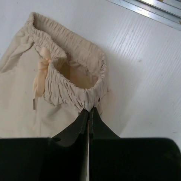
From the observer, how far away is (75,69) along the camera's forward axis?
0.894 ft

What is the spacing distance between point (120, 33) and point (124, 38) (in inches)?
0.42

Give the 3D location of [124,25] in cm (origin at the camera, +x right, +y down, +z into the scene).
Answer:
(5.6, -10.8, 24.6)

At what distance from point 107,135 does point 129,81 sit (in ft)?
0.624

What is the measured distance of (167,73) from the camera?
0.232 m

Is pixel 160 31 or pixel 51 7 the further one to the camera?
pixel 51 7

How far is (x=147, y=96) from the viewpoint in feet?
0.818

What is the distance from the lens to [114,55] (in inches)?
10.19

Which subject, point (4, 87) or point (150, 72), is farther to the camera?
point (4, 87)

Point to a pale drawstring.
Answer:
(40, 81)

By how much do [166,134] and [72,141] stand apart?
0.229m

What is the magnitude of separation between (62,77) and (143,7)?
171 mm

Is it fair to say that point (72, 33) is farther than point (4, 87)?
No

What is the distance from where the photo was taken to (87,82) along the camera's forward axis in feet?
0.865

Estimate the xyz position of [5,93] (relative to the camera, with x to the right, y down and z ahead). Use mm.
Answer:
(-197, 7, 352)

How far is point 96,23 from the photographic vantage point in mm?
262

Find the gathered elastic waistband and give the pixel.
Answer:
[68, 81]

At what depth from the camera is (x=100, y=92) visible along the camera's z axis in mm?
160

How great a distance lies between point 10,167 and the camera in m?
0.030
